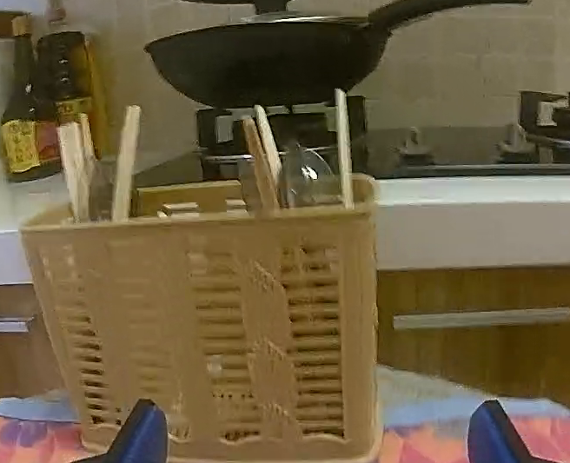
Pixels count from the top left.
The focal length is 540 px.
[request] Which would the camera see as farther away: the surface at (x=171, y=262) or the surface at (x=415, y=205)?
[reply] the surface at (x=415, y=205)
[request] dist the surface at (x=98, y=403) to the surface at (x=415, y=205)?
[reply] approx. 9.8 inches
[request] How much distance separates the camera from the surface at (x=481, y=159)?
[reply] approx. 19.2 inches
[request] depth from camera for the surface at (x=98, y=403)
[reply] approx. 11.4 inches
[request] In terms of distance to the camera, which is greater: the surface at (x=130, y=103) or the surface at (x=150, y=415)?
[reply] the surface at (x=130, y=103)
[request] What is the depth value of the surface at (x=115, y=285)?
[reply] approx. 10.1 inches
